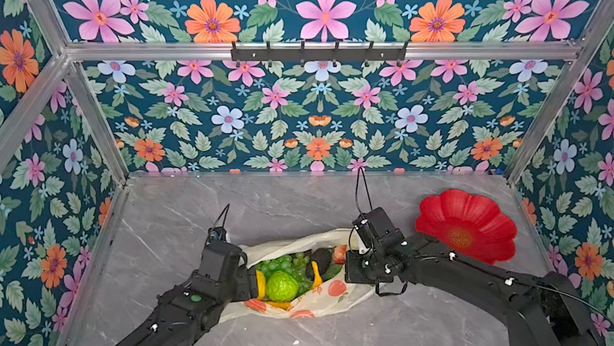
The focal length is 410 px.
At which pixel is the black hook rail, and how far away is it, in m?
(303, 54), 0.944 m
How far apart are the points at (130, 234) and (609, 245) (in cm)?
115.4
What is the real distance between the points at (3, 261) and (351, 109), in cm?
86.6
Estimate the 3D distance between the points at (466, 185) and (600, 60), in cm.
43.1
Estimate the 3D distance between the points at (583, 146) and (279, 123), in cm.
75.2
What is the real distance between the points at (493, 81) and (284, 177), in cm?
61.3
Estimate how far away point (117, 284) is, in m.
1.01
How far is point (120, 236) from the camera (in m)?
1.10
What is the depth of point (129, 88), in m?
1.04
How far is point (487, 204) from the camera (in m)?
1.10
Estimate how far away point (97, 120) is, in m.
1.09
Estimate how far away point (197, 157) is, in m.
1.23
